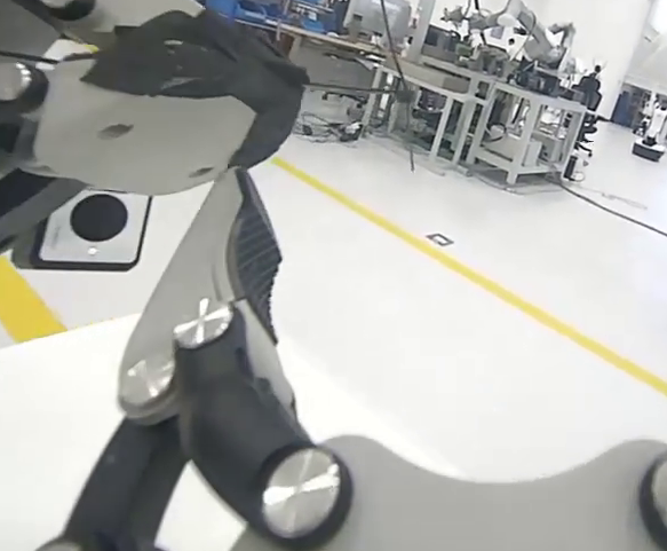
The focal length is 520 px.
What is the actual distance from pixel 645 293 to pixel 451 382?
1609 millimetres

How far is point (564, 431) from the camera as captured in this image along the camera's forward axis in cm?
163.1

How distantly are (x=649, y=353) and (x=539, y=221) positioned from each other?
57.96 inches

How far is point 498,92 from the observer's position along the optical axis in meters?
3.943

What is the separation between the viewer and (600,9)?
6.239 meters

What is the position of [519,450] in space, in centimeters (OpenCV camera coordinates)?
(53.9, 49.5, 154.2)

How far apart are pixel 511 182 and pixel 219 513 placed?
148.99 inches

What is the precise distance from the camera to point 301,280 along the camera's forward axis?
2.150 metres

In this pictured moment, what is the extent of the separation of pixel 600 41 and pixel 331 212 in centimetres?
609.4

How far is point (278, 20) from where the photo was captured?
520.5cm

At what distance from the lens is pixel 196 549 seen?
42.6 centimetres

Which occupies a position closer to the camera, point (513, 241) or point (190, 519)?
point (190, 519)

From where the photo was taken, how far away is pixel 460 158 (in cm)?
422.2

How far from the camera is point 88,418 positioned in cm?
50.8

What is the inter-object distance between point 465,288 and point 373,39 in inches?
110.71

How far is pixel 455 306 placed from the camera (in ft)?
7.145

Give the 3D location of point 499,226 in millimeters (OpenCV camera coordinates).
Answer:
(1015, -283, 3101)

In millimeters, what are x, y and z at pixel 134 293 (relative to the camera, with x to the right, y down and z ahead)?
(-566, 18, 1912)
